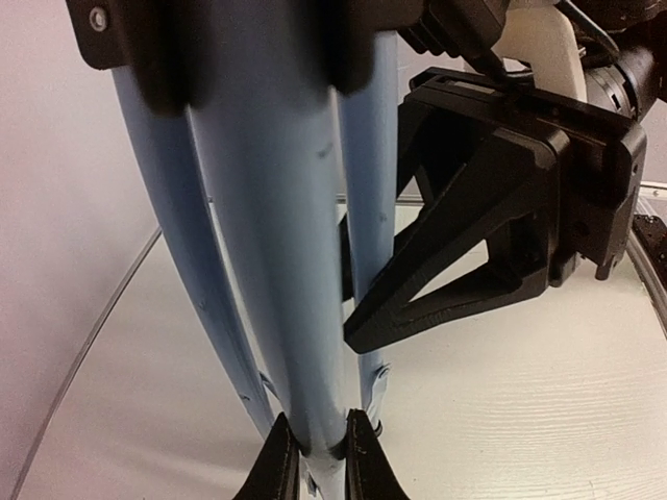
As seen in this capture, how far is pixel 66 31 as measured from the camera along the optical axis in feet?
1.035

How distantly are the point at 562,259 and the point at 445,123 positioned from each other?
0.063 m

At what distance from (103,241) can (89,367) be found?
0.178 m

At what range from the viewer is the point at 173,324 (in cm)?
38.9

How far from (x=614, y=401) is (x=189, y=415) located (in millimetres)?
420

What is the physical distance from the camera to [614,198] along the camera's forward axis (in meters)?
0.078

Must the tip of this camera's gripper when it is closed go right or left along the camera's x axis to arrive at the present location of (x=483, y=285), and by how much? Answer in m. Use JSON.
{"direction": "right", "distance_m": 0.056}

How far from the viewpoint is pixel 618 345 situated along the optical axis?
28.2 centimetres

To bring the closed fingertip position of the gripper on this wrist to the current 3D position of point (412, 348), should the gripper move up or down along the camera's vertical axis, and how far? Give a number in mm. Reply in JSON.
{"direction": "down", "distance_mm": 51}

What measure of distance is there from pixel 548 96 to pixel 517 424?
0.283 metres

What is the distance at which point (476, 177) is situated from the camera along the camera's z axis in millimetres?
89

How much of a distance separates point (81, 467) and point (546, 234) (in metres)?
0.424

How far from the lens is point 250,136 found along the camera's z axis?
45 millimetres

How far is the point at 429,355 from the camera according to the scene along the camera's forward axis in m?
0.324

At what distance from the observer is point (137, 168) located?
0.500 meters

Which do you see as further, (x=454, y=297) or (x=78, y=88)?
(x=78, y=88)

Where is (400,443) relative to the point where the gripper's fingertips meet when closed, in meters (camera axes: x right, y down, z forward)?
(0.066, 0.117, 0.171)

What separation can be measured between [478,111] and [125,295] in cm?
47.8

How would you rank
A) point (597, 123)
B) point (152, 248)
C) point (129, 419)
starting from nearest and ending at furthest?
1. point (597, 123)
2. point (129, 419)
3. point (152, 248)

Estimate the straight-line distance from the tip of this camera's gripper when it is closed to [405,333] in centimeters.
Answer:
4.0

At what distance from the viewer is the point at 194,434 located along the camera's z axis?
0.940 ft

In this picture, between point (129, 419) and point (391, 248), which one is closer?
point (391, 248)

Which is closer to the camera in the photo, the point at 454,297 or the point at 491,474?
the point at 454,297

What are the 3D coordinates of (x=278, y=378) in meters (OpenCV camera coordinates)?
(-0.009, 0.028, 0.070)

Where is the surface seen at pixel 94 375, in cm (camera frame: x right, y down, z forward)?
(-27.1, 15.6, 34.0)

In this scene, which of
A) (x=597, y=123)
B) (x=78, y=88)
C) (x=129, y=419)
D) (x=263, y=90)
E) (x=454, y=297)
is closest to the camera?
(x=263, y=90)

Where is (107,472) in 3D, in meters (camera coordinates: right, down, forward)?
(-0.211, 0.225, 0.253)
